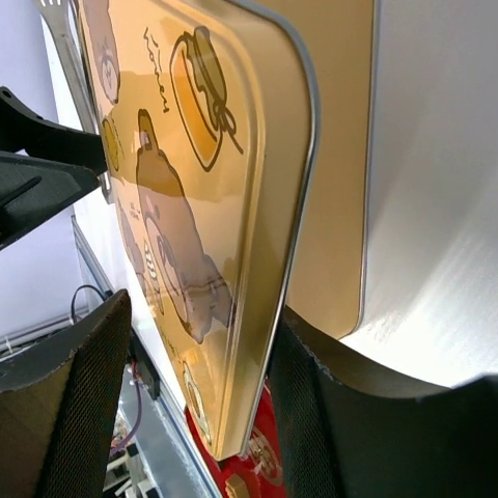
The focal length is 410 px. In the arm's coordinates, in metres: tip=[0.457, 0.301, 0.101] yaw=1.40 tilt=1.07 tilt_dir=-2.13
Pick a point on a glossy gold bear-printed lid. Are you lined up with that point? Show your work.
Glossy gold bear-printed lid: pixel (206, 104)
Spot straight below the gripper: (195, 297)
Error right in the picture: about 0.021 m
Error up in the picture: about 0.073 m
Picture right, in the arm's axes = (cos(yaw), sin(yaw)) = (cos(1.40), sin(1.40)) = (0.170, 0.985)
Picture up, in the arm's axes = (-sin(yaw), cos(yaw)) = (-0.985, 0.170)
Move = error right * picture right + error up * picture up = 0.021 * (0.170, 0.985) + 0.073 * (-0.985, 0.170) = (-0.068, 0.033) m
Target = tip + move = (0.457, 0.301) + (-0.068, 0.033) = (0.389, 0.334) m
Length of the move = sqrt((-0.068)^2 + 0.033^2) = 0.076 m
Lined up (within 0.02 m)? 0.076 >= 0.02, so no
